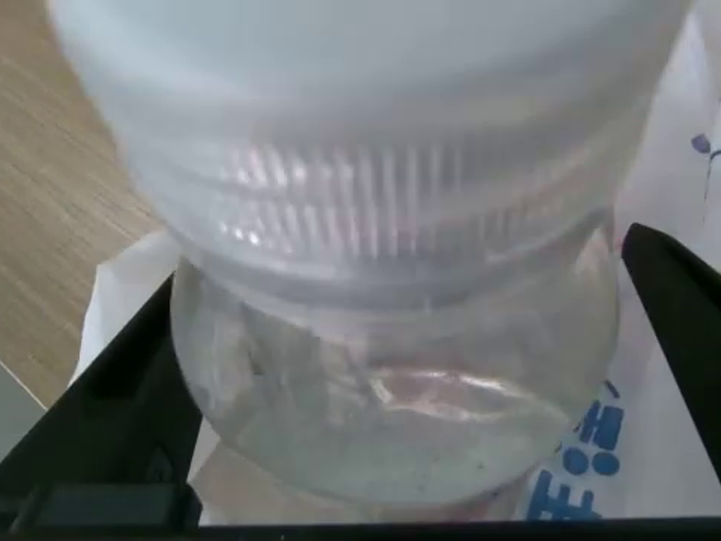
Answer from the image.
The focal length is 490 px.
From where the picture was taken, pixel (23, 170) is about 31 cm away.
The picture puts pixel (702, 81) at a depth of 18 cm.
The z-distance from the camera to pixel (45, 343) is 24 cm.
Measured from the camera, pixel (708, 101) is 19 cm away.
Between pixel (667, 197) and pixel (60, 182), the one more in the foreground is pixel (667, 197).
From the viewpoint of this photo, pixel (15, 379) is 23 cm away.
